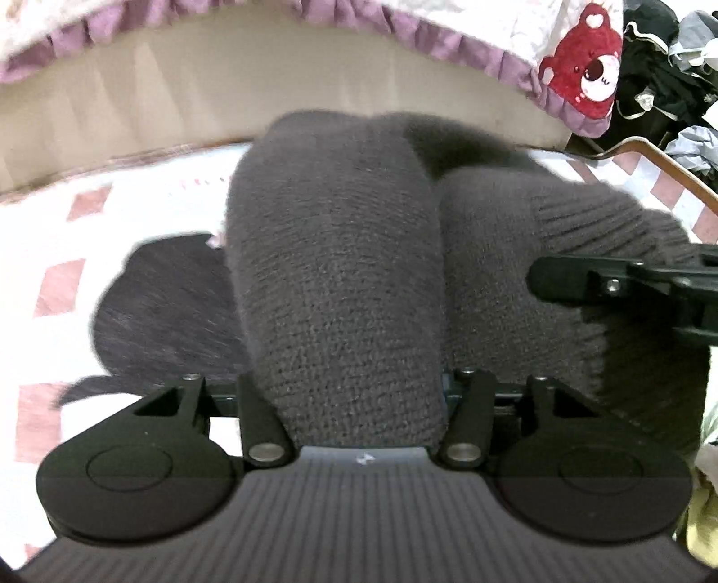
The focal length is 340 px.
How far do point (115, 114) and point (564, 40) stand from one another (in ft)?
2.245

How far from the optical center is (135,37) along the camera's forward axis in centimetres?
23.7

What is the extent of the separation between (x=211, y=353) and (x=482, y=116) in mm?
512

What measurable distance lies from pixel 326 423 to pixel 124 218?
12.25 inches

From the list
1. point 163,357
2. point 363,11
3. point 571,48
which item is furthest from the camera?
point 571,48

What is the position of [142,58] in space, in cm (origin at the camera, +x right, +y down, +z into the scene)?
(-26.1, -27.3, 26.2)

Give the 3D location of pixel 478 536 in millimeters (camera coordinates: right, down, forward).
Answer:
(18, 37, 38)

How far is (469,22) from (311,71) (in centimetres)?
21.7

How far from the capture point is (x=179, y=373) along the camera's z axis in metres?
0.191

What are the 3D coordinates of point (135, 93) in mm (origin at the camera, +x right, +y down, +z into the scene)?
(-281, -242, 292)

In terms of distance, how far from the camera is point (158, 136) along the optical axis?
1.150 ft

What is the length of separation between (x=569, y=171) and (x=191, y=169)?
0.611m

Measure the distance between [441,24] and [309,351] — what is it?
1.409 ft

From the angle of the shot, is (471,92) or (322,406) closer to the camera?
(322,406)

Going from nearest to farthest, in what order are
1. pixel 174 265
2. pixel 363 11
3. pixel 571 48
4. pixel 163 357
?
pixel 163 357, pixel 174 265, pixel 363 11, pixel 571 48

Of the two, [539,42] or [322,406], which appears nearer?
[322,406]

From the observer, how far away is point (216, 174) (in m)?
0.330

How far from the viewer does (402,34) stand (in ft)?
1.053

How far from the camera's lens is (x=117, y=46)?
23.5 cm

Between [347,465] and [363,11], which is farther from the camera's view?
[363,11]

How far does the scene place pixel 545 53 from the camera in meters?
0.351

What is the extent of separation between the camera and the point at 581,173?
513mm

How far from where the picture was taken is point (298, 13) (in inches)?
11.14
